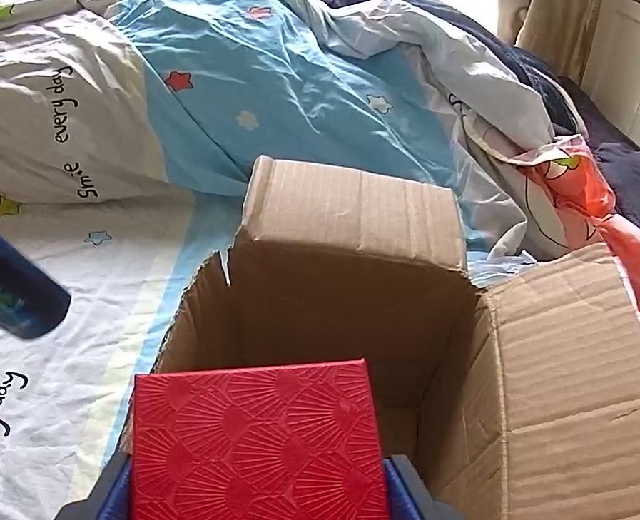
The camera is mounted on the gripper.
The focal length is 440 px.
The camera is separated from the red box at pixel 261,487 by 3.7 inches.
Looking through the camera, the surface at 583,93 is about 42.6 inches away.
Depth comparison of the surface at 462,82 and the open cardboard box at pixel 564,405: the farther is the surface at 462,82.
